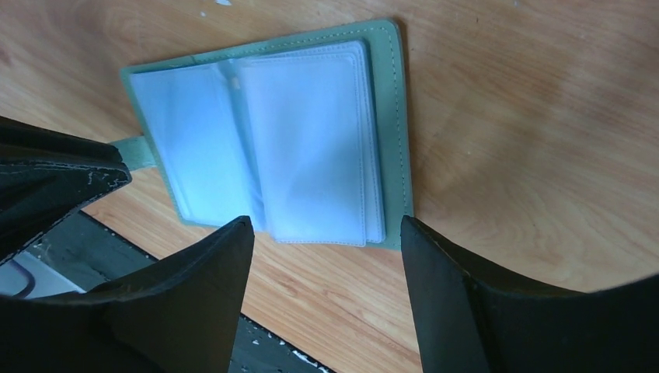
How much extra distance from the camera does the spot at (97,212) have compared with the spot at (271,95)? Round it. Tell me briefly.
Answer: In this image, the spot at (97,212) is behind the spot at (271,95) by roughly 13cm.
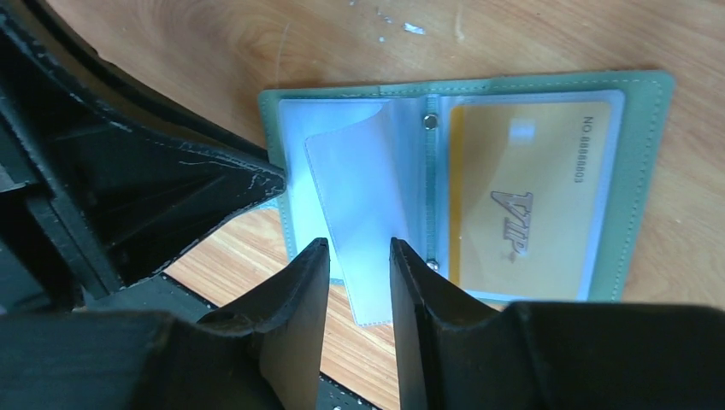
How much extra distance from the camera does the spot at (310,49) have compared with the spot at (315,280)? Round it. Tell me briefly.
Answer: In this image, the spot at (310,49) is behind the spot at (315,280) by roughly 5cm.
